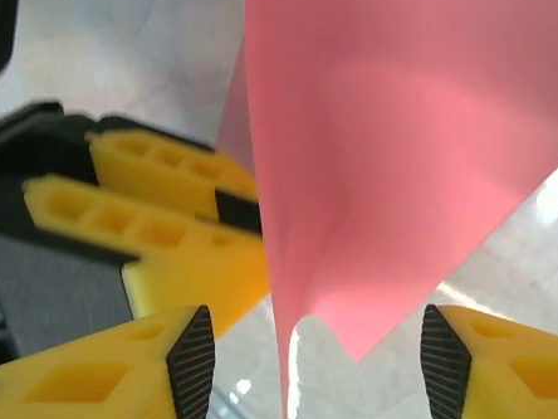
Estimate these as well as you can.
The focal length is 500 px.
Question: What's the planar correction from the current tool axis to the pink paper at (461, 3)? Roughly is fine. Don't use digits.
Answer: right: three centimetres, then up: five centimetres

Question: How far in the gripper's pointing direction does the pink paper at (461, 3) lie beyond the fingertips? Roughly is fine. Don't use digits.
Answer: four centimetres

